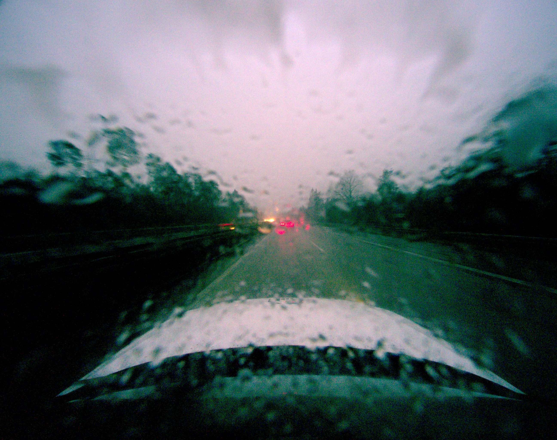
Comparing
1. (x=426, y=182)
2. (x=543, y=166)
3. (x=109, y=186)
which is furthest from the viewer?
(x=109, y=186)

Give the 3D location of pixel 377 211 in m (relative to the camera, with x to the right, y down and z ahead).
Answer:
(8.72, -0.63, 19.04)

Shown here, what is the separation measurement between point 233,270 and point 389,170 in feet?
56.5

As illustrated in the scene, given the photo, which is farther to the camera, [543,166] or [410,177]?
[543,166]

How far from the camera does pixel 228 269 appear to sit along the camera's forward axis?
6.42 metres

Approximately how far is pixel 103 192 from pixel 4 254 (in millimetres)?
43311

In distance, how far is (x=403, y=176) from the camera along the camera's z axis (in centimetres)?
1795

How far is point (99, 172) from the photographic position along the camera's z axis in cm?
3452

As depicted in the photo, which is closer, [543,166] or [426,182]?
[426,182]

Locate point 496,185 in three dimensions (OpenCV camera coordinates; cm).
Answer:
(2572, -399, 2500)

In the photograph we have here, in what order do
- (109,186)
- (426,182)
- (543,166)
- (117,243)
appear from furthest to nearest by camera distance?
1. (109,186)
2. (543,166)
3. (426,182)
4. (117,243)

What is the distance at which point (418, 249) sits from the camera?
17.7 m

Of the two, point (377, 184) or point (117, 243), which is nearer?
point (117, 243)

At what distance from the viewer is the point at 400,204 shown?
18357 mm

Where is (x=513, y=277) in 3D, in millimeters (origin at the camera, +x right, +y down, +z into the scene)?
(5836, 1462, 5270)

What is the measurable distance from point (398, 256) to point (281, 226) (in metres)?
12.7

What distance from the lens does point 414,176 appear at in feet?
58.1

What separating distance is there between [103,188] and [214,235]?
124 ft

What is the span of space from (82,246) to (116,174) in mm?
42454

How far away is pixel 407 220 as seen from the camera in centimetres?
1817

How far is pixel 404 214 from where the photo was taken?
60.1 feet

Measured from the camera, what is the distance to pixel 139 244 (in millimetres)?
5736

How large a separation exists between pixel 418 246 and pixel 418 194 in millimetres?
4311
